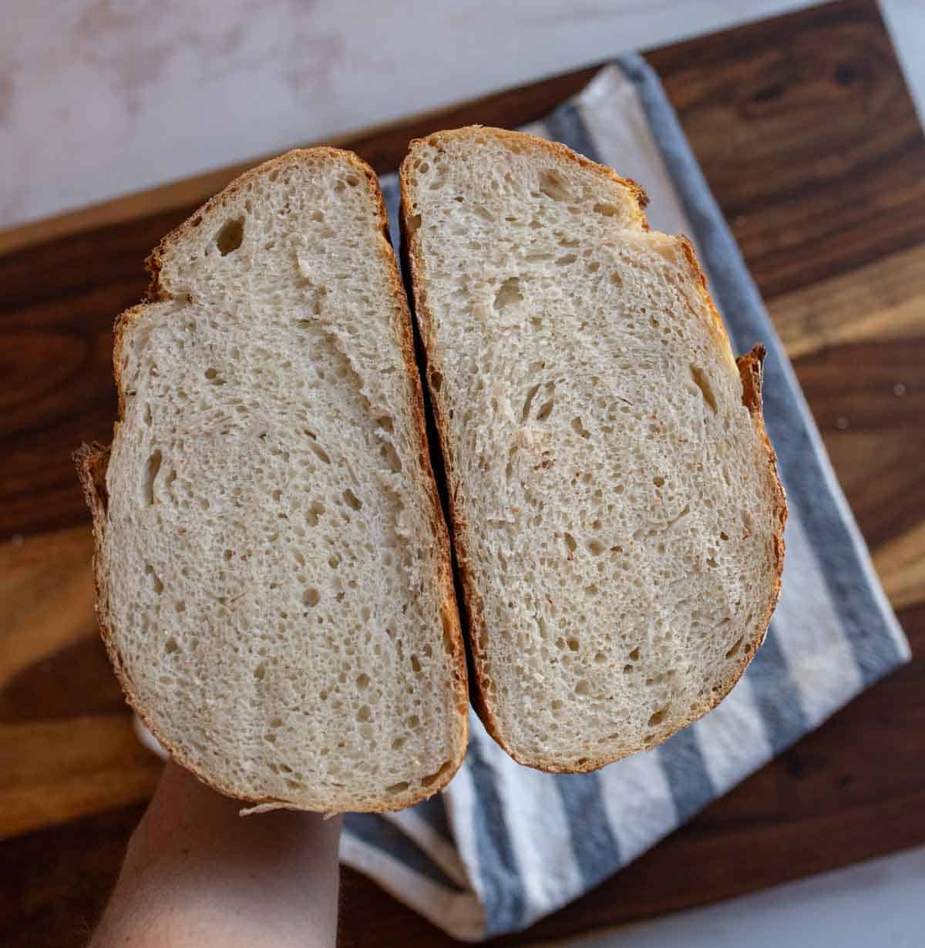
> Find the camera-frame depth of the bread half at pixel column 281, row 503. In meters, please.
Roughly 0.414m.
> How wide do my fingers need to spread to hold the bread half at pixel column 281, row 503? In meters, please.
Roughly 0.094m.
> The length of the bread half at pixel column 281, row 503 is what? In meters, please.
Roughly 0.177m.
